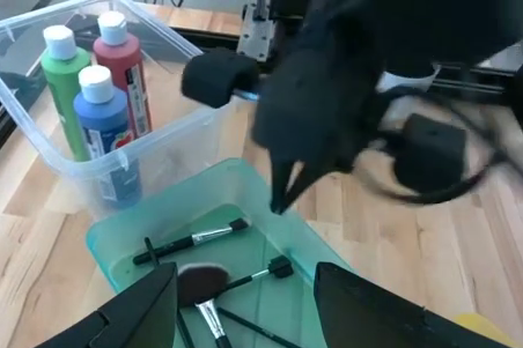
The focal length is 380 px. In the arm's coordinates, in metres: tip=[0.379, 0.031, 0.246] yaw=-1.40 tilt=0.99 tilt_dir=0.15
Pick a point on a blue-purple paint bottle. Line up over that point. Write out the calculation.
Blue-purple paint bottle: pixel (101, 100)
Spot straight below the gripper: below the picture
Offset right in the picture ≈ -0.108 m
Offset up in the picture ≈ 0.231 m
Picture right, in the arm's axes = (cos(yaw), sin(yaw)) = (cos(-1.40), sin(-1.40)) = (0.170, -0.985)
Picture up, in the arm's axes = (-sin(yaw), cos(yaw)) = (0.985, 0.170)
Move = offset right × picture right + offset up × picture up = -0.108 × (0.170, -0.985) + 0.231 × (0.985, 0.170) = (0.209, 0.146) m
Goal = tip + move = (0.379, 0.031) + (0.209, 0.146) = (0.588, 0.177) m
Length of the move = √(0.209² + 0.146²) = 0.255 m
Lined up to begin with (within 0.02 m)? 0.255 ≥ 0.02, so no
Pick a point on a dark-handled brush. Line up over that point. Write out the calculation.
Dark-handled brush: pixel (288, 345)
Spot straight below the gripper: below the picture
Offset right in the picture ≈ 0.068 m
Offset up in the picture ≈ 0.061 m
Picture right, in the arm's axes = (cos(yaw), sin(yaw)) = (cos(-1.40), sin(-1.40)) = (0.170, -0.985)
Picture up, in the arm's axes = (-sin(yaw), cos(yaw)) = (0.985, 0.170)
Move = offset right × picture right + offset up × picture up = 0.068 × (0.170, -0.985) + 0.061 × (0.985, 0.170) = (0.072, -0.057) m
Goal = tip + move = (0.379, 0.031) + (0.072, -0.057) = (0.451, -0.026) m
Length of the move = √(0.072² + (-0.057)²) = 0.092 m
Lined up to begin with (within 0.02 m)? 0.092 ≥ 0.02, so no
